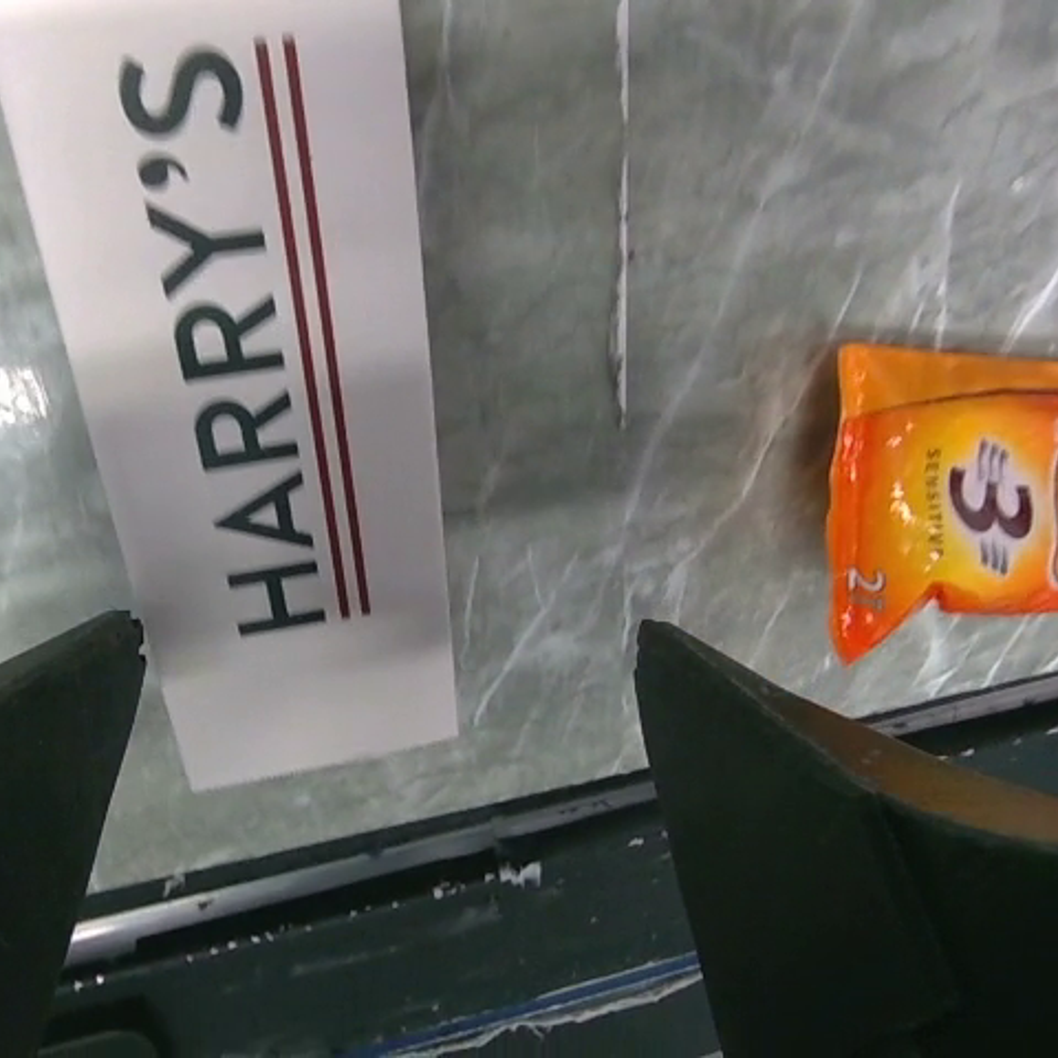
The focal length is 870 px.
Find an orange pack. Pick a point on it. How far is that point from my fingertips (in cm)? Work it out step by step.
Where the fingertips would meet: at (385, 637), depth: about 14.9 cm
Orange pack: at (979, 501), depth: about 18.9 cm
Forward = object depth - fingertip depth = 18.9 - 14.9 = 4.0 cm
Right of the fingertips: about 12.9 cm
Down from the fingertips: about -2.5 cm
Distance = sqrt(forward^2 + right^2 + down^2) = sqrt(4.0^2 + 12.9^2 + (-2.5)^2) = 13.7 cm
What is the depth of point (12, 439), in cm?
16.9
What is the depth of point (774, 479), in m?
0.210
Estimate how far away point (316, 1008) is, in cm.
26.1
